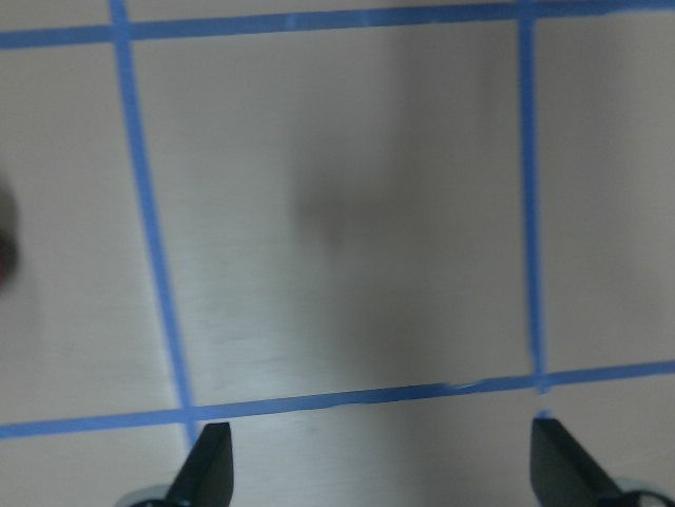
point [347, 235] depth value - 311 mm
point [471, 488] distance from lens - 349 mm
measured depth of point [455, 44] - 294 mm
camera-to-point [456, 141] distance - 304 mm
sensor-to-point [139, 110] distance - 290 mm
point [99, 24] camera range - 281 mm
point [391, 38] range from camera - 291 mm
